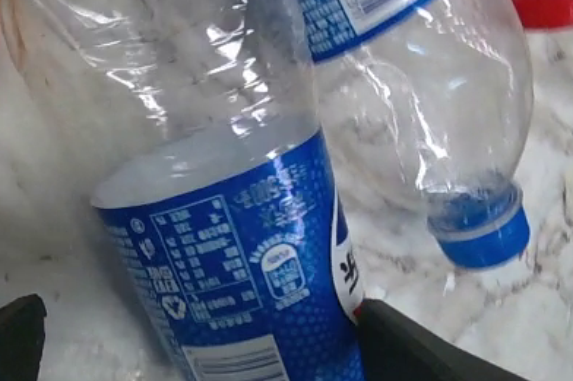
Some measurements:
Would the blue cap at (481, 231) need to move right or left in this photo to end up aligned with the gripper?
left
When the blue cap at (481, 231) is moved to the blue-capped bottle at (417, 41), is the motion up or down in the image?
up
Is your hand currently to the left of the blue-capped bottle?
yep
